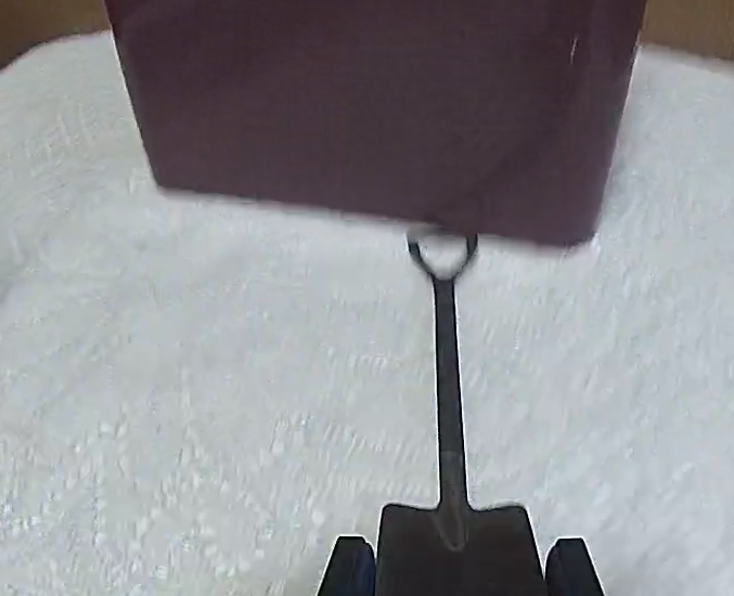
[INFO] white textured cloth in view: YES
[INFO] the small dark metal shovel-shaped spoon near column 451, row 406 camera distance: 17.4 cm
